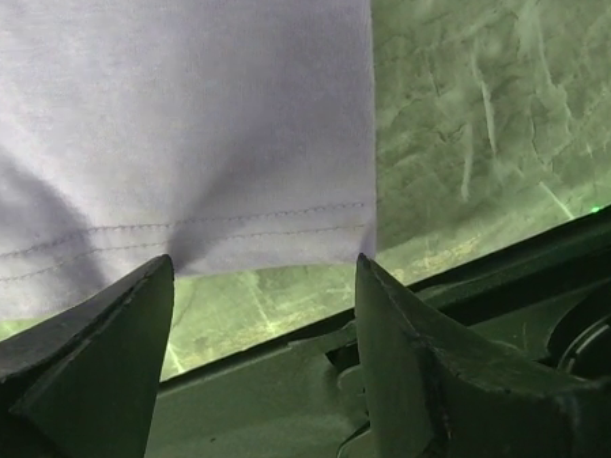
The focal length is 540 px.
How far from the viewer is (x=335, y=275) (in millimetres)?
165

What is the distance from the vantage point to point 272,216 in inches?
5.79

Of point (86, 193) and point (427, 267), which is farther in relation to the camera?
point (427, 267)

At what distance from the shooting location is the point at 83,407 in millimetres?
85

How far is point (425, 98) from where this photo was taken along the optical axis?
0.125 metres

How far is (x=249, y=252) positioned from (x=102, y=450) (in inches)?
2.85

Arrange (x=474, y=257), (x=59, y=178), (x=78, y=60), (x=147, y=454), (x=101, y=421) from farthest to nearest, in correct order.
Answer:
(x=147, y=454)
(x=474, y=257)
(x=59, y=178)
(x=78, y=60)
(x=101, y=421)

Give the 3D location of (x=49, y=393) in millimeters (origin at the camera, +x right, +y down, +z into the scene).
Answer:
(-35, 23, 73)

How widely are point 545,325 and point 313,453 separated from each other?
11.7 centimetres

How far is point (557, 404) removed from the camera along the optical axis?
0.044m

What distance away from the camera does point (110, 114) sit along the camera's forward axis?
123mm

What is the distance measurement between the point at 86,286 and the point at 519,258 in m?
0.129

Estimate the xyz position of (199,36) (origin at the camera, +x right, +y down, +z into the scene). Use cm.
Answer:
(-2.3, -4.1, 11.1)

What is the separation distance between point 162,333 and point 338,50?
0.083 metres

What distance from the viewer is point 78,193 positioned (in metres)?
0.139

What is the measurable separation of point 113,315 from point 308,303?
0.082 m

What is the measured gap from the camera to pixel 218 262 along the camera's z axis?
15.8cm

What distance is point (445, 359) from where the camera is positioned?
0.267 ft

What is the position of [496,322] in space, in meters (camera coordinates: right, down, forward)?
(0.059, 0.029, 0.169)

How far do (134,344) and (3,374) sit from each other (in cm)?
4.3

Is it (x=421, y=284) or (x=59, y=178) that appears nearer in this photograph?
(x=59, y=178)

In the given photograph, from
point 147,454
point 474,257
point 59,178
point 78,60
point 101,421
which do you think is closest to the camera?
point 101,421
